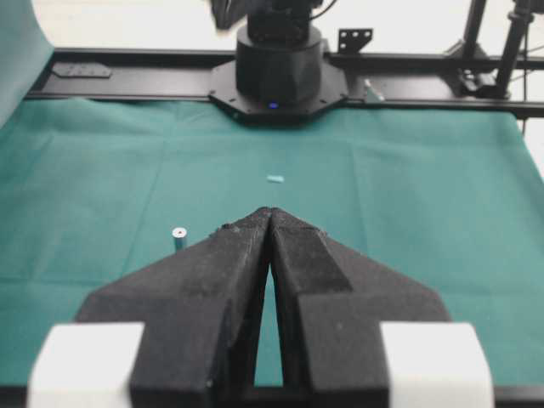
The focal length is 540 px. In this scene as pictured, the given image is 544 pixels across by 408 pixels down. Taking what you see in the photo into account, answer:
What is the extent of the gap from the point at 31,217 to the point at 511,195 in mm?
536

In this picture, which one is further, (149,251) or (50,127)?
(50,127)

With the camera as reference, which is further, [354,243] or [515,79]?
[515,79]

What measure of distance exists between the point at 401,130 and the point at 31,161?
47.8cm

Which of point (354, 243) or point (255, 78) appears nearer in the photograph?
point (354, 243)

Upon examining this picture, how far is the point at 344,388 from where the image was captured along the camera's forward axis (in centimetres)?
5.1

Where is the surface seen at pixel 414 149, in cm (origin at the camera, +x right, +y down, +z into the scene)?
(19.7, -6.6, 69.9)

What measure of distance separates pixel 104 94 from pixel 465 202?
20.31 inches

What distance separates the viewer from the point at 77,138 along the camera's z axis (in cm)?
69.4

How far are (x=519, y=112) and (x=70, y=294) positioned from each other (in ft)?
2.209

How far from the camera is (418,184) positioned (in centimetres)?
63.7

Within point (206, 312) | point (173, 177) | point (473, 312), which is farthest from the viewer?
point (173, 177)

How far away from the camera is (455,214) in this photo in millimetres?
593

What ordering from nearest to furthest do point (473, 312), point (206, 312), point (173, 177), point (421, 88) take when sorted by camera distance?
1. point (206, 312)
2. point (473, 312)
3. point (173, 177)
4. point (421, 88)

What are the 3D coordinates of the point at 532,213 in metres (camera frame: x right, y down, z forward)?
(0.301, 0.015, 0.599)

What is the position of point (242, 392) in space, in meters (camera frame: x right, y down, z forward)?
(-0.002, 0.022, 0.062)

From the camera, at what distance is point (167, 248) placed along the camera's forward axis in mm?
538

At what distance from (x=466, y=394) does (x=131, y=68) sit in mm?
884

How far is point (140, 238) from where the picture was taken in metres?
0.550

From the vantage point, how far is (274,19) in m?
0.711

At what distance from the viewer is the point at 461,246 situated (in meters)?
0.554

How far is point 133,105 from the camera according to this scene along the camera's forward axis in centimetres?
76.4

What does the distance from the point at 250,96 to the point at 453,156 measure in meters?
0.286
